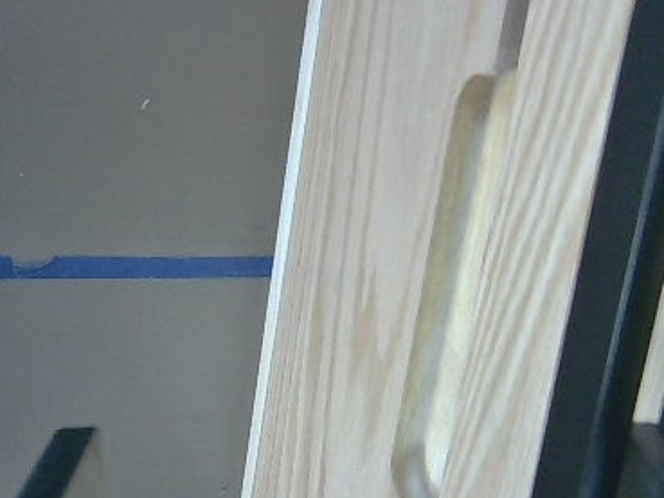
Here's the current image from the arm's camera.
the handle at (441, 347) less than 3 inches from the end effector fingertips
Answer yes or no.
no
